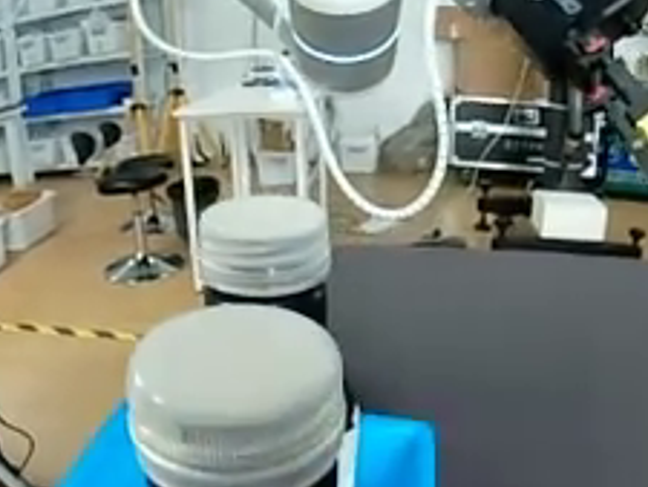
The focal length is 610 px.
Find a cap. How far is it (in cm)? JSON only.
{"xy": [266, 249], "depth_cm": 17.1}
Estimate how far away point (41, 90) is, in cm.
399.5
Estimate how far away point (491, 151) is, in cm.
358.8
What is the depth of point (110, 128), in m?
2.943
